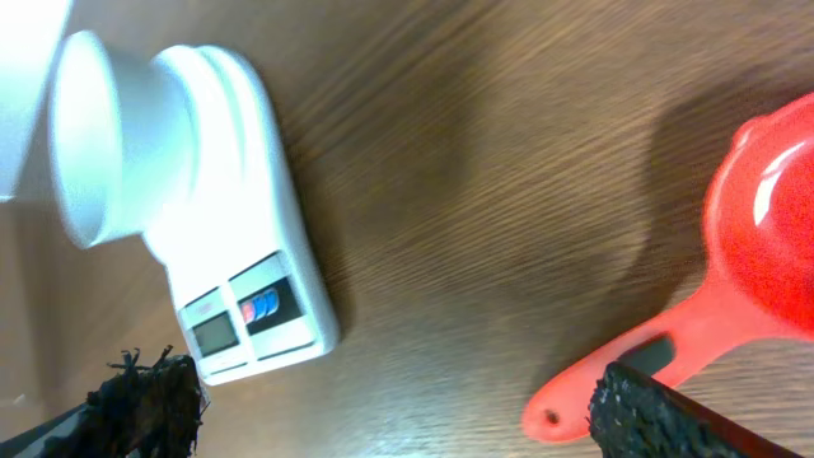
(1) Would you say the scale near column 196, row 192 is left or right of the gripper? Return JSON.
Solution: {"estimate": "left"}
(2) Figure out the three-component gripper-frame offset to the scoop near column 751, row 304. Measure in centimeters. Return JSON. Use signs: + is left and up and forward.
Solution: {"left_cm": -8.8, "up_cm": 1.1, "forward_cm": 1.5}
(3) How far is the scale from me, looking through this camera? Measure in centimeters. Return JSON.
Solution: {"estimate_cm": 24.6}
